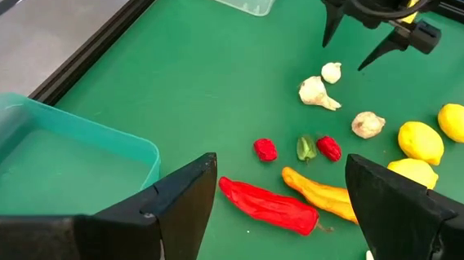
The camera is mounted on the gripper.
Input: sideways offset the white garlic bulb @ (331, 70) vs gripper
Measure in centimetres.
Output: right 10.8
Input: How much reach is still needed along the approach axis to get level with the teal bin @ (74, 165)? Measure in centimetres. Digits only.
Output: 17.6
Input: Exercise: find the lateral displacement from the fingertips to the teal bin. Measure in centimetres.
Output: left 23.0
Input: What is the distance that the fingertips are from the red pepper @ (276, 209)? Measure in centimetres. Digits only.
Output: 21.4
